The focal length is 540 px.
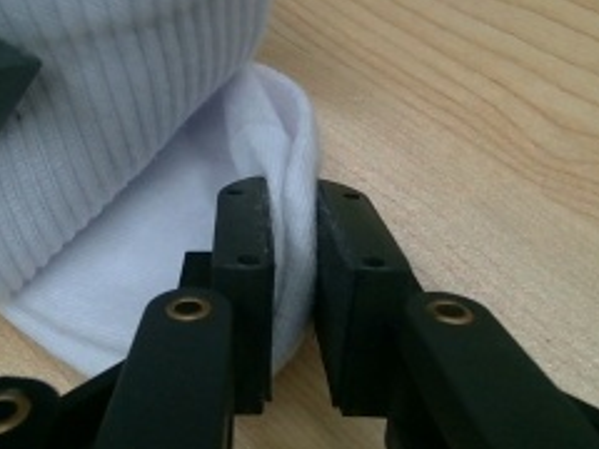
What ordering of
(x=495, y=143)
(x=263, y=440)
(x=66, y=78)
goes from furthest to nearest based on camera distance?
(x=495, y=143), (x=263, y=440), (x=66, y=78)

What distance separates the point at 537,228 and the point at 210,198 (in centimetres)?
7.2

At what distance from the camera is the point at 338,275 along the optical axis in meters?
0.081

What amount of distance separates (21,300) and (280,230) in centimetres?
5.2

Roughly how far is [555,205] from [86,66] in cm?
10.3

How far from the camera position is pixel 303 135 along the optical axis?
11.1 centimetres

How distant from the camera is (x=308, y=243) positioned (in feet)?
0.308

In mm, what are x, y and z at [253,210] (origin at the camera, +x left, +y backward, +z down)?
(8, -89, -2)

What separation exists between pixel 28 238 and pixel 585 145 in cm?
12.4

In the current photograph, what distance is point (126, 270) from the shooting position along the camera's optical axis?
0.103 meters

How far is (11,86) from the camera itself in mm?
68

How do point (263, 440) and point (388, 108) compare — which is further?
point (388, 108)

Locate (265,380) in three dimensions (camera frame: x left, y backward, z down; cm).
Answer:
(0.5, -7.9, 2.2)

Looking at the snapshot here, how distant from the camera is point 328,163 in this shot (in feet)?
0.432

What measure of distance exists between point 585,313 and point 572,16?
82 mm

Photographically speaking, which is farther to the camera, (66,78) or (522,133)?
(522,133)

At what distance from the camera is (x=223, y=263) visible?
7.4 centimetres

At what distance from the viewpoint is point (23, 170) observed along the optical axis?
0.086 meters

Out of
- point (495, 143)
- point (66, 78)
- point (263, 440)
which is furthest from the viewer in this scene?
point (495, 143)

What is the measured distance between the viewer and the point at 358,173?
131mm

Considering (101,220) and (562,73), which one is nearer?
(101,220)

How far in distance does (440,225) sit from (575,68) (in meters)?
0.058

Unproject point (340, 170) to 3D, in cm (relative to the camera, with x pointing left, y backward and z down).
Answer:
(-0.9, -13.1, -1.3)
